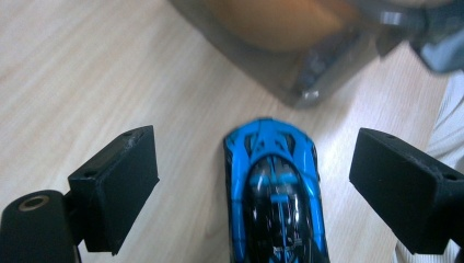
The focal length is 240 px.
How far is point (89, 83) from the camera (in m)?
0.210
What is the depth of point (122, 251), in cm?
17.2
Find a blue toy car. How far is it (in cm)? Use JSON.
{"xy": [276, 221], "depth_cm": 15.3}
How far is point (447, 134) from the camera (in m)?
0.206
